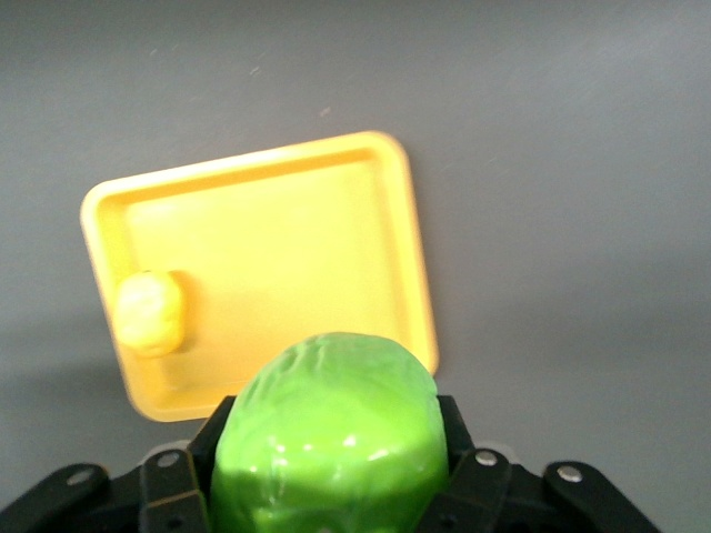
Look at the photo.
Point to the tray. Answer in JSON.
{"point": [268, 255]}
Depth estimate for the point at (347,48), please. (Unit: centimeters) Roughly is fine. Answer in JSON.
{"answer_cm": 42}
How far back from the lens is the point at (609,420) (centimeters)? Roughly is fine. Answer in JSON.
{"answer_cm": 47}
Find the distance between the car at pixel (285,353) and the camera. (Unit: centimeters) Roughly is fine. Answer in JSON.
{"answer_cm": null}
